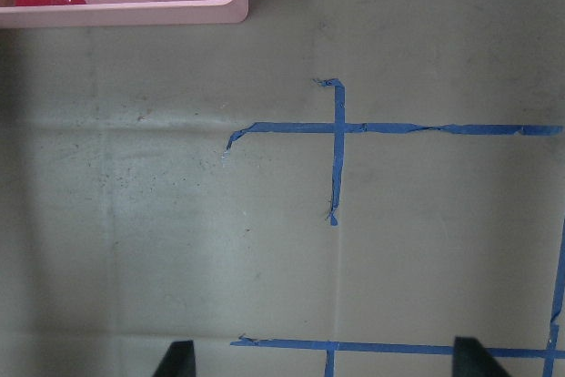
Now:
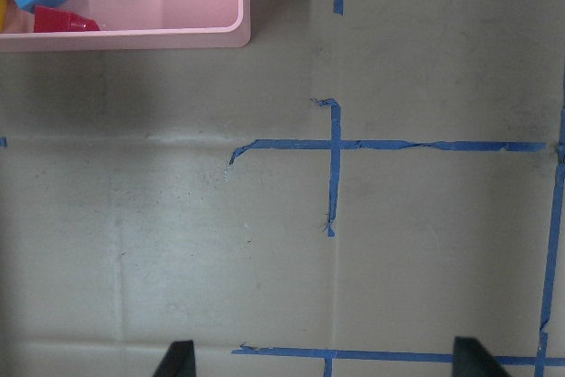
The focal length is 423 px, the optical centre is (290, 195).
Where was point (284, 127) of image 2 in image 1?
[284, 110]
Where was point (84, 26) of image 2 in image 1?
[69, 0]
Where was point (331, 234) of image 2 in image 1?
[334, 223]
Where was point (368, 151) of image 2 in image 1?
[374, 135]
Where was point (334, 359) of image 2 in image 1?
[336, 351]
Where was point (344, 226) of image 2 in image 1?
[347, 214]
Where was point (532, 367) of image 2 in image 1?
[542, 360]
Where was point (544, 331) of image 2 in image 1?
[555, 322]
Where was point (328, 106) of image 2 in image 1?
[332, 87]
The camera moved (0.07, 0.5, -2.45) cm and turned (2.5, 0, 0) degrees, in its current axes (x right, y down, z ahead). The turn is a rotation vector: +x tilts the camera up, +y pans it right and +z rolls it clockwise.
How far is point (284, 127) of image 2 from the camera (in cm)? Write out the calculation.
Match in image 1: (284, 110)
Lens distortion: small
Corrected for the turn = (284, 110) rotated by (-2.5, 0, 0) degrees = (284, 129)
Disparity in y = 129 - 127 = 2 px, too small to triangulate
Depth by eye: about 46.0 cm
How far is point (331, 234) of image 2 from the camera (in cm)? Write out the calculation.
Match in image 1: (334, 223)
Lens distortion: small
Corrected for the turn = (334, 223) rotated by (-2.5, 0, 0) degrees = (334, 242)
Disparity in y = 242 - 234 = 8 px, too small to triangulate
Depth by eye: about 47.2 cm
